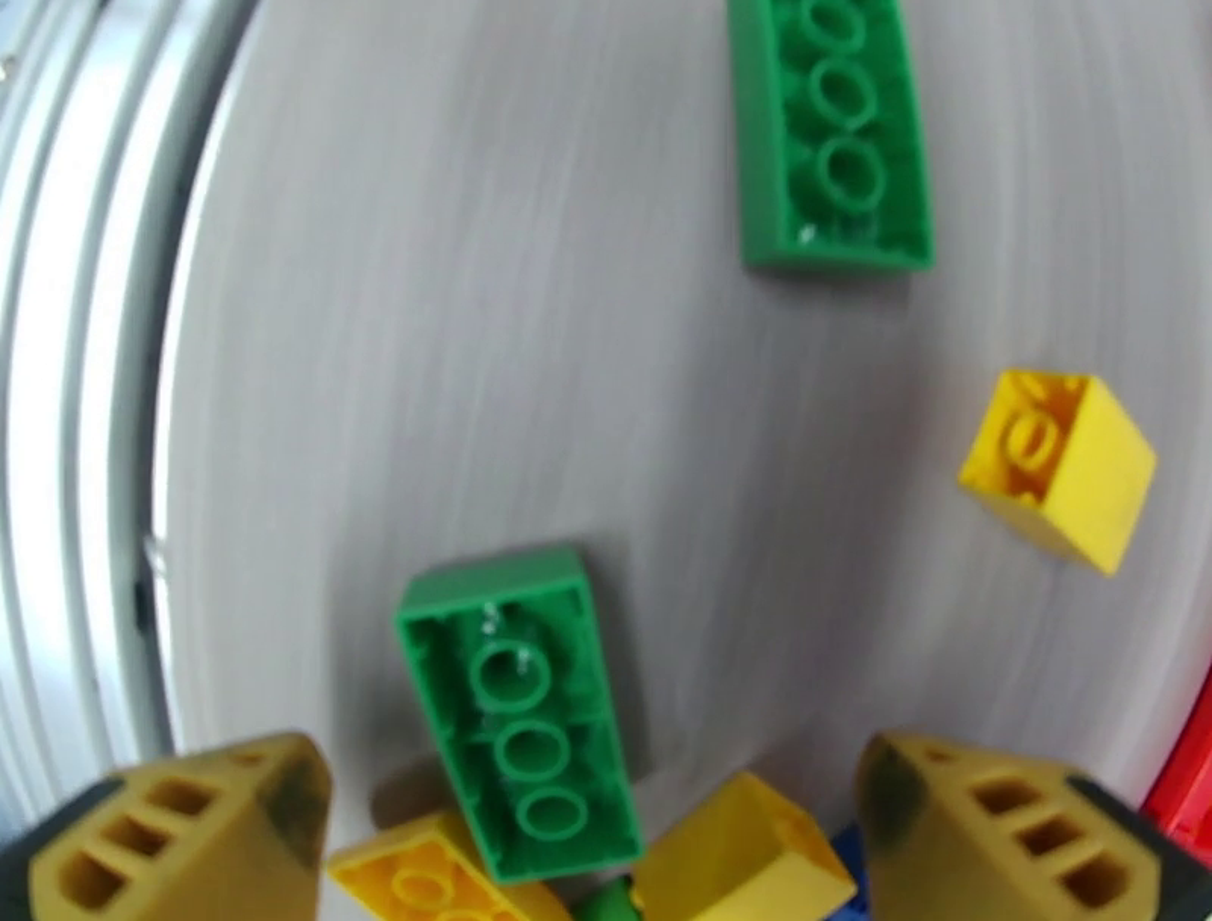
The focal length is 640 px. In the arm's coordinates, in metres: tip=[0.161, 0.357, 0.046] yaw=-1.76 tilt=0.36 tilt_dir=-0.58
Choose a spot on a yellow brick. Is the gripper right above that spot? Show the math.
Yellow brick: pixel (1058, 462)
Going straight down, the gripper lands at: (601, 734)
Offset right in the image ~ 0.098 m
Offset up in the image ~ 0.046 m
Image right, in the arm's axes = (cos(yaw), sin(yaw)) = (cos(-1.76), sin(-1.76)) = (-0.188, -0.982)
Image up, in the arm's axes = (-sin(yaw), cos(yaw)) = (0.982, -0.188)
Move = offset right * image right + offset up * image up = 0.098 * (-0.188, -0.982) + 0.046 * (0.982, -0.188) = (0.027, -0.105) m
Target = tip + move = (0.161, 0.357) + (0.027, -0.105) = (0.188, 0.252) m
Length of the move = sqrt(0.027**2 + (-0.105)**2) = 0.108 m
Lined up (within 0.02 m)? 0.108 >= 0.02, so no
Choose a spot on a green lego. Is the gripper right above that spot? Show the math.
Green lego: pixel (499, 638)
Going straight down, the gripper lands at: (601, 734)
Offset right in the image ~ -0.016 m
Offset up in the image ~ 0.019 m
Image right, in the arm's axes = (cos(yaw), sin(yaw)) = (cos(-1.76), sin(-1.76)) = (-0.188, -0.982)
Image up, in the arm's axes = (-sin(yaw), cos(yaw)) = (0.982, -0.188)
Move = offset right * image right + offset up * image up = -0.016 * (-0.188, -0.982) + 0.019 * (0.982, -0.188) = (0.022, 0.012) m
Target = tip + move = (0.161, 0.357) + (0.022, 0.012) = (0.183, 0.369) m
Length of the move = sqrt(0.022**2 + 0.012**2) = 0.025 m
Lined up (within 0.02 m)? 0.025 >= 0.02, so no
